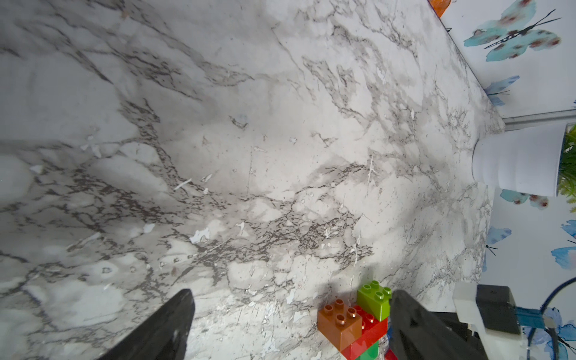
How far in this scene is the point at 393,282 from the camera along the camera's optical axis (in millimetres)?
294

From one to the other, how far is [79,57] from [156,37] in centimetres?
3.9

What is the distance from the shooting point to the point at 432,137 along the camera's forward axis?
1.059 ft

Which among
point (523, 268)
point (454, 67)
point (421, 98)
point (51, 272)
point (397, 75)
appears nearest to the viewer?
point (51, 272)

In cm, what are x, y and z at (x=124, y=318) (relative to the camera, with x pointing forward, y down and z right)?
(12.2, 7.6, -10.1)

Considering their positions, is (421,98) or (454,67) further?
(454,67)

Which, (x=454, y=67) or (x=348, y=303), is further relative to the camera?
(x=454, y=67)

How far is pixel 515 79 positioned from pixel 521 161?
0.195 m

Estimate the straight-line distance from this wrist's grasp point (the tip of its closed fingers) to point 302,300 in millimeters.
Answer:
120

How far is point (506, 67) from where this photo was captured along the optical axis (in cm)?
40.4

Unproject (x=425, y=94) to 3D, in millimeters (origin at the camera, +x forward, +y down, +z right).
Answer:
(299, -123, 201)

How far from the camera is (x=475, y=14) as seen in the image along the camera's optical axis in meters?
0.312

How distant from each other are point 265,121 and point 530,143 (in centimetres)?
49.1

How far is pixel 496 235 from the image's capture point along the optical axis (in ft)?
1.988

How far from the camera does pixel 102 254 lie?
11.4 centimetres

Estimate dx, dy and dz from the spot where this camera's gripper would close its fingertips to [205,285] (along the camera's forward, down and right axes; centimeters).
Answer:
(5.1, 1.9, -6.2)

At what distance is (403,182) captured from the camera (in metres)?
0.284

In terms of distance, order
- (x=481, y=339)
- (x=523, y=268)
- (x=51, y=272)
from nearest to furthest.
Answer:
(x=51, y=272) → (x=481, y=339) → (x=523, y=268)

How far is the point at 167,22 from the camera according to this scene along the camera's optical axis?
12.1 centimetres

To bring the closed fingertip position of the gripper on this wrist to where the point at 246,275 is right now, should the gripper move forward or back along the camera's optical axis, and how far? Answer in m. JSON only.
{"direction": "forward", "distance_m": 0.068}

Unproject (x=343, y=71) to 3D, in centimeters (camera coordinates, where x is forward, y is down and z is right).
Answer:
(20.4, -10.7, 5.4)

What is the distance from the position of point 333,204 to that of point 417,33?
25.3 cm

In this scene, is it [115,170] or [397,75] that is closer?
[115,170]

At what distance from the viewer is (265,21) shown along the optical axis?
155 mm

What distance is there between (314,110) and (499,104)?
631 mm

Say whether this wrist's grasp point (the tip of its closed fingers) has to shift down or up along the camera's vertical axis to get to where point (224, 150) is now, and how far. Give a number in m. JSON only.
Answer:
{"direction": "up", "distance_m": 0.073}

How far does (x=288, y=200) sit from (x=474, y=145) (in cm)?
48.3
